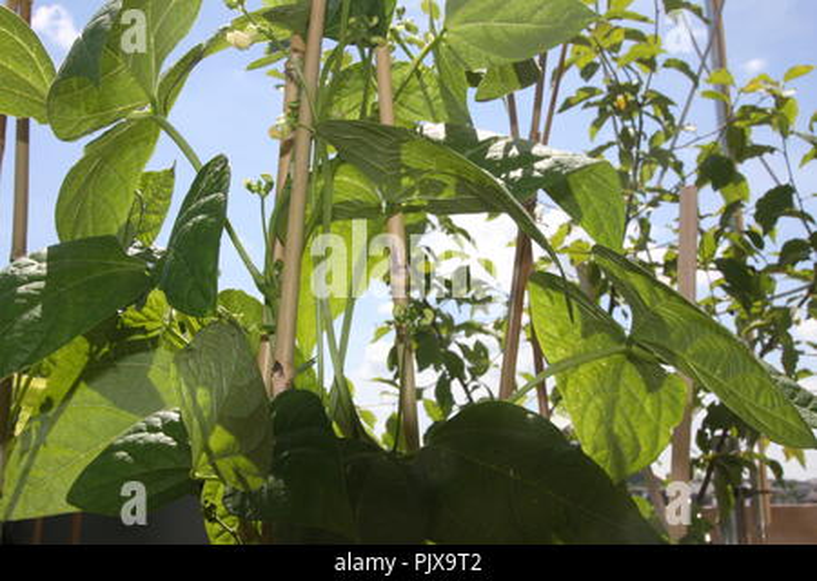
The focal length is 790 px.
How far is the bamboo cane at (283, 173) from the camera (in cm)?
43.6
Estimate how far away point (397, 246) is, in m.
0.42
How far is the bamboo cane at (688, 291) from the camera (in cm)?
58.6
